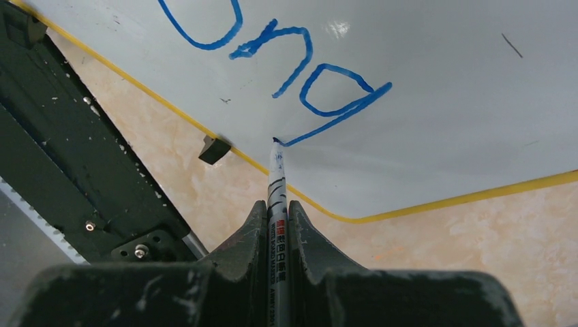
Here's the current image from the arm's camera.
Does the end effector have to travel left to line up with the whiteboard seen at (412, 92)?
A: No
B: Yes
A
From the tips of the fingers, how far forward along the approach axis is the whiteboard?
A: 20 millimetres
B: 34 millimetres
A
